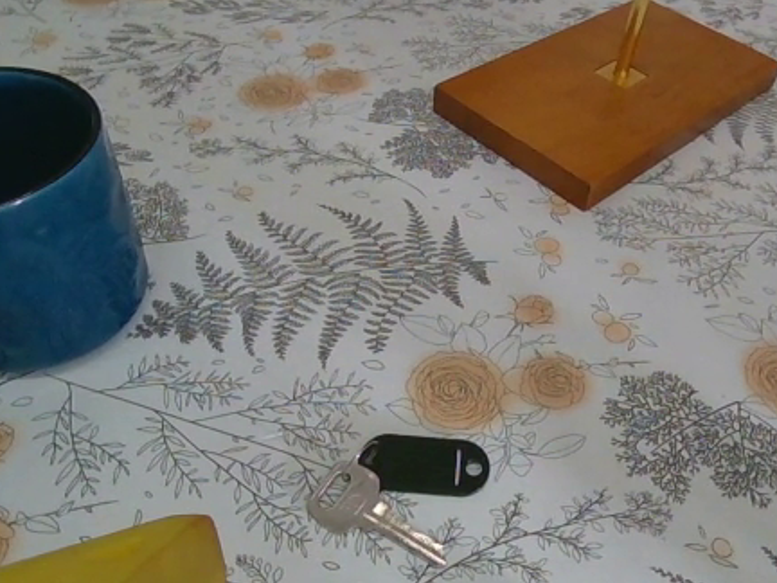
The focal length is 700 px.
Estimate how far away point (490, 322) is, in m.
0.315
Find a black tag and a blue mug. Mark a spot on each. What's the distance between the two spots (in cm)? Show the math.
Black tag: pixel (416, 470), depth ≈ 25.9 cm
Blue mug: pixel (8, 213), depth ≈ 21.8 cm
Difference in the image plane ≈ 15.4 cm
Depth difference = 25.9 - 21.8 = 4.1 cm
Distance = √(difference in the image plane² + depth difference²) = √(15.4² + 4.1²) = 15.9 cm
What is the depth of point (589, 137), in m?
0.393
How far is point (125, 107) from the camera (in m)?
0.399
